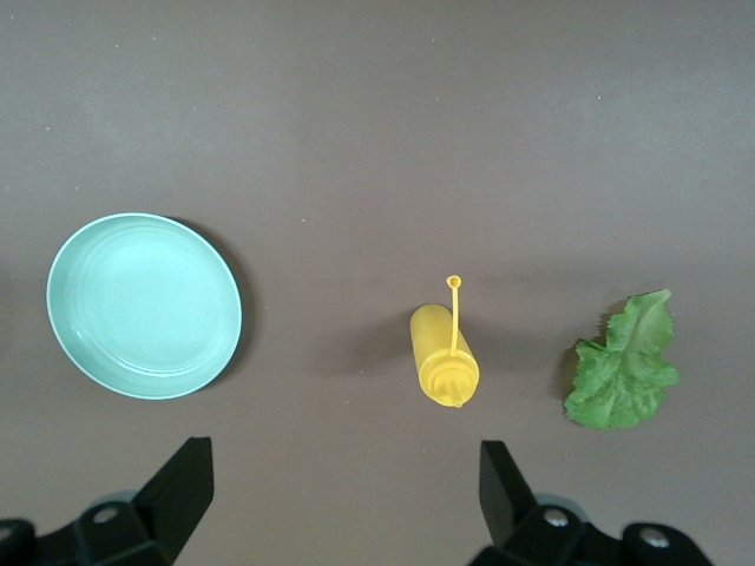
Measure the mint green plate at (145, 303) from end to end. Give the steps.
Real size ≈ 19.6 cm
Opposite edges: (47, 306), (240, 306)
Size in the image = 240 − 47 = 193 px
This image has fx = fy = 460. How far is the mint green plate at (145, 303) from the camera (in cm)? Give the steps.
Depth = focal length × real size / size in the image = 460 × 19.6 / 193 = 46.7 cm
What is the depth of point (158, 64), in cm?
43.6
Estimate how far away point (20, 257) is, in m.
0.478
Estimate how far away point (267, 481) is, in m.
0.538
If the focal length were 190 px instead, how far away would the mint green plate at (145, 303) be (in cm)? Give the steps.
Depth = focal length × real size / size in the image = 190 × 19.6 / 193 = 19.3 cm
